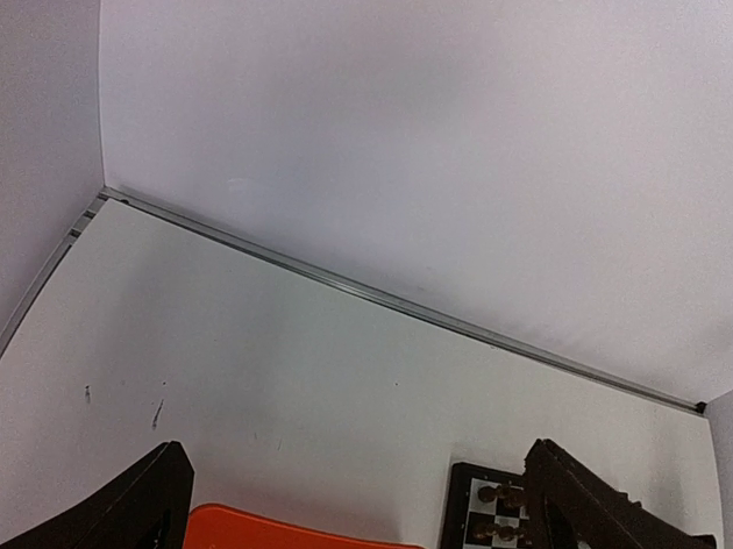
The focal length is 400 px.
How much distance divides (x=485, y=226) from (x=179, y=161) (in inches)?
12.06

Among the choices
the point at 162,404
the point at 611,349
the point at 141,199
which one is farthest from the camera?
the point at 611,349

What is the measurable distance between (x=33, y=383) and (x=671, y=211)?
0.602 m

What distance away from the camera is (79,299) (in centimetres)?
29.5

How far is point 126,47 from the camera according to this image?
0.258 meters

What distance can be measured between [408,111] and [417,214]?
10.6cm

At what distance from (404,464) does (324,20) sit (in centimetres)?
37.2

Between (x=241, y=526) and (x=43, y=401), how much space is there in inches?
7.43

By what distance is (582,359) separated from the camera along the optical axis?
52.7 cm

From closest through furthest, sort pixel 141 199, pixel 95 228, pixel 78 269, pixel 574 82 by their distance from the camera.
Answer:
pixel 574 82 → pixel 78 269 → pixel 95 228 → pixel 141 199

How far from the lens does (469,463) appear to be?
1.124 feet

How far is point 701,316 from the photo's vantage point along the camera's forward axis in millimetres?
418

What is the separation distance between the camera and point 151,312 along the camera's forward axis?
0.322 m

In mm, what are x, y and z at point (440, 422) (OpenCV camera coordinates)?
(74, 148, 373)

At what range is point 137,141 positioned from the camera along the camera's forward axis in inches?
13.15

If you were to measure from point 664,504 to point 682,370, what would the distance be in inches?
9.19

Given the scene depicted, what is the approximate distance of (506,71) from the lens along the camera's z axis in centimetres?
25.1

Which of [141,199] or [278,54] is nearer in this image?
[278,54]

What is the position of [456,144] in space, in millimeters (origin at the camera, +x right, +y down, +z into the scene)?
(74, -105, 306)

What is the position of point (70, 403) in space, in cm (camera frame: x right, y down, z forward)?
(-23.8, 10.5, 24.6)

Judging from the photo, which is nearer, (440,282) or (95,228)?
(95,228)

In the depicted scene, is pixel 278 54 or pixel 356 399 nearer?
pixel 278 54

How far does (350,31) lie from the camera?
0.804ft
